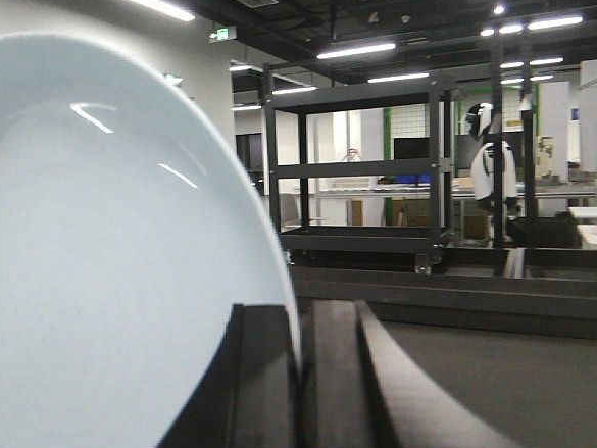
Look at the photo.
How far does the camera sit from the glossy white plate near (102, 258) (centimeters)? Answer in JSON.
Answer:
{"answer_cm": 15.1}
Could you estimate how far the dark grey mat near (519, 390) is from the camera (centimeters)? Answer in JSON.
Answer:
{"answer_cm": 80.1}
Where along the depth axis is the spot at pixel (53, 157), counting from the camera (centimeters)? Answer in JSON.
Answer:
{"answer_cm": 15.4}
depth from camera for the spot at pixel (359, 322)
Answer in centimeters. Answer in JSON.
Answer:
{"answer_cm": 10.2}
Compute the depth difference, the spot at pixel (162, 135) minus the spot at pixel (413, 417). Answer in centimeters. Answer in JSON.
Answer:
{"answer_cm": 7.1}
